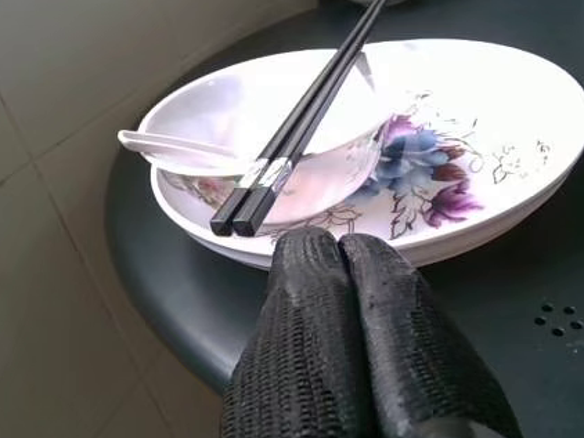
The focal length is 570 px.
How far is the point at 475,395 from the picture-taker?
0.202 feet

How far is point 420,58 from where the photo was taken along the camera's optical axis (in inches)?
13.77

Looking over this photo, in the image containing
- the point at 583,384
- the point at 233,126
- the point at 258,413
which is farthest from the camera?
the point at 233,126

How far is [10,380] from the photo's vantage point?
38.8 cm

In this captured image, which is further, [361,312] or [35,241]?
[35,241]

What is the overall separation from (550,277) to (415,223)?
61mm

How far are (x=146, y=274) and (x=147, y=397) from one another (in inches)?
11.07

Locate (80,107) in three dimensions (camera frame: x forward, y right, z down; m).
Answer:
(0.418, -0.157, -0.084)

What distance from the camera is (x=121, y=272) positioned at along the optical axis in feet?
0.971

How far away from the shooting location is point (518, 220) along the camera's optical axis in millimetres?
212

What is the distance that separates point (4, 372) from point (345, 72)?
0.984ft

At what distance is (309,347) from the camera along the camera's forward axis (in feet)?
0.215

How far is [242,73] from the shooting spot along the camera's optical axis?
322 mm

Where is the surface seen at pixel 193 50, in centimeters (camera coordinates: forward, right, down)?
(53.7, -9.6, -16.3)

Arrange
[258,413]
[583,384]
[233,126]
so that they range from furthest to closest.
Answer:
[233,126]
[583,384]
[258,413]

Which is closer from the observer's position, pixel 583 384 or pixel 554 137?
pixel 583 384

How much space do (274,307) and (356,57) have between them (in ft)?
0.791

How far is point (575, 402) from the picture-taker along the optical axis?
0.572ft

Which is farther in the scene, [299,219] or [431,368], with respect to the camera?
[299,219]

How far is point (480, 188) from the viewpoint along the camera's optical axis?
26.4cm

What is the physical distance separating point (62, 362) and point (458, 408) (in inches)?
16.60

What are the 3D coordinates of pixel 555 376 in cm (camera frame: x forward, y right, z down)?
(18.3, 8.6, 5.2)

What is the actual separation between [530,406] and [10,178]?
0.337 m
